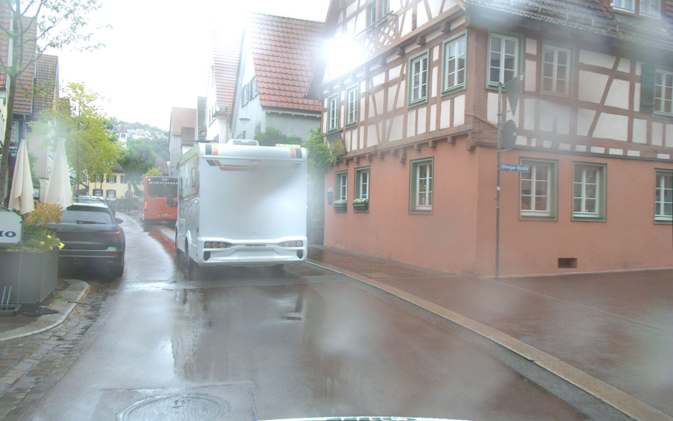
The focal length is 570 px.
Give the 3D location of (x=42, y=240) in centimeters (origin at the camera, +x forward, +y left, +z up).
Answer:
(837, 443, -47)

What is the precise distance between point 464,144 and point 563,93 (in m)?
2.72

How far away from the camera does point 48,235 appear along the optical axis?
858 centimetres

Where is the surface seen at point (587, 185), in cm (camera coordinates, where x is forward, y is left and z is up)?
(1344, -584, 48)

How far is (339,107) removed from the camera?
737 inches

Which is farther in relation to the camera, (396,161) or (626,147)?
(396,161)

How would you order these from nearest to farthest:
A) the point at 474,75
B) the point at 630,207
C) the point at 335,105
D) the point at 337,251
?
the point at 474,75 → the point at 630,207 → the point at 337,251 → the point at 335,105

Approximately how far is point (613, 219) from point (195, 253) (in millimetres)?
9773

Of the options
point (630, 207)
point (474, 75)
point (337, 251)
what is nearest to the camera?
point (474, 75)

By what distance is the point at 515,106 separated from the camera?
11.5 m

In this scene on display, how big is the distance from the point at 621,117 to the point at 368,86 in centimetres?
691

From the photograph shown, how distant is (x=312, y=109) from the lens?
27.8 meters

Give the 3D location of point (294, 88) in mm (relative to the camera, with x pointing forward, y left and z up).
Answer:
(28318, 2376, 5630)

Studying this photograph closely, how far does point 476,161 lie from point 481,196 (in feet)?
2.36

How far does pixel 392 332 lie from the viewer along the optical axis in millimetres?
6785

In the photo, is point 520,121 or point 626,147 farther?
point 626,147

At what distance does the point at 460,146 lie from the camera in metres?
12.7

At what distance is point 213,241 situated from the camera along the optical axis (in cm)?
1077

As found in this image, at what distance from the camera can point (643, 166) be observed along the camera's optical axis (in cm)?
1395

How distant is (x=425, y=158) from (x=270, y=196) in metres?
4.56

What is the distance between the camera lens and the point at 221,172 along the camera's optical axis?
10890mm

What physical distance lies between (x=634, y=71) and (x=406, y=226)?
21.8ft

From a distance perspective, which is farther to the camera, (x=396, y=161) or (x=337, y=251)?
(x=337, y=251)
